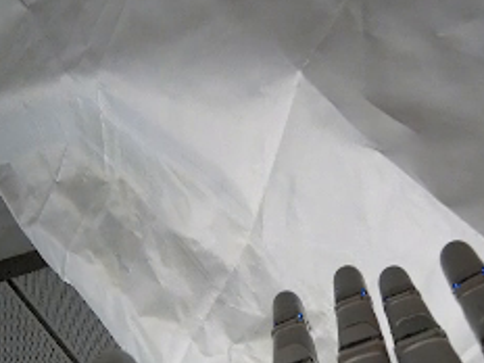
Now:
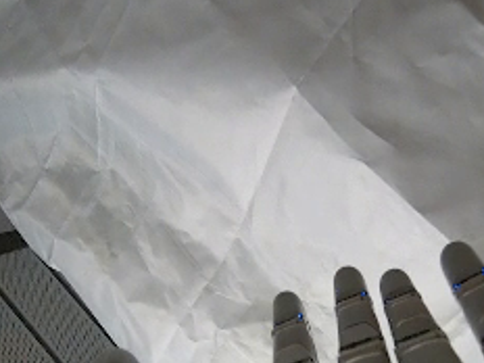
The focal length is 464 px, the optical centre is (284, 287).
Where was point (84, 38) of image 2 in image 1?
[85, 42]
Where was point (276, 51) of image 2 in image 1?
[279, 33]
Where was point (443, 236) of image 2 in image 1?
[474, 233]
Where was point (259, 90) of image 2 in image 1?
[262, 79]
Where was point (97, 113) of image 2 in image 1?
[101, 120]
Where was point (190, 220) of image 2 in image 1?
[199, 227]
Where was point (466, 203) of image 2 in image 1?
out of view
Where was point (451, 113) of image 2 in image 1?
[481, 87]
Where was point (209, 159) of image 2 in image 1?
[215, 160]
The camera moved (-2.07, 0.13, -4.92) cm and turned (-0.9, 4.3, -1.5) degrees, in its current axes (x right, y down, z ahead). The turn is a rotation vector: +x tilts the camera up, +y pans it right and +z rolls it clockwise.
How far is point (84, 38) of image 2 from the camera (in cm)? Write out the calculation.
Same point in image 1: (85, 42)
Lens distortion: small, but non-square pixels can throw off triangulation
Depth ≈ 56.7 cm
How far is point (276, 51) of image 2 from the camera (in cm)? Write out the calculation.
Same point in image 1: (279, 33)
Lens distortion: small, but non-square pixels can throw off triangulation
Depth ≈ 42.9 cm
